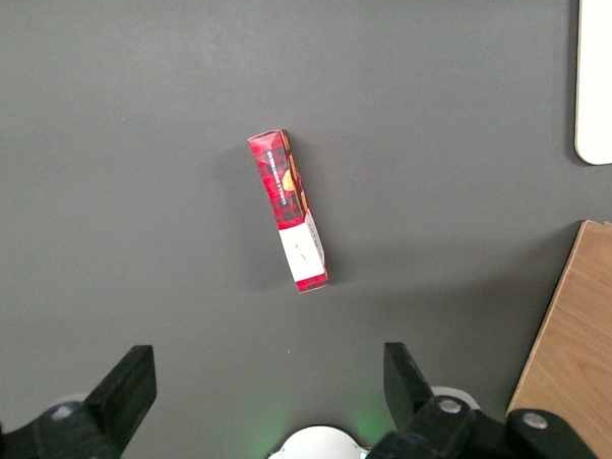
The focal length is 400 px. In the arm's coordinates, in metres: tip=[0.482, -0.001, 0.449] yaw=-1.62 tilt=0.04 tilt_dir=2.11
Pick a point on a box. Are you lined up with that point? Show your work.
Box: pixel (270, 148)
Spot straight below the gripper: (294, 210)
Error right in the picture ~ -0.027 m
Error up in the picture ~ 0.078 m
Picture right, in the arm's axes = (cos(yaw), sin(yaw)) = (cos(-1.62), sin(-1.62)) = (-0.049, -0.999)
Picture up, in the arm's axes = (-sin(yaw), cos(yaw)) = (0.999, -0.049)
Move = error right * picture right + error up * picture up = -0.027 * (-0.049, -0.999) + 0.078 * (0.999, -0.049) = (0.079, 0.023) m
New position = tip + move = (0.482, -0.001) + (0.079, 0.023) = (0.561, 0.022) m
Length of the move = sqrt(0.079**2 + 0.023**2) = 0.082 m
Lined up (within 0.02 m)? 0.082 >= 0.02, so no
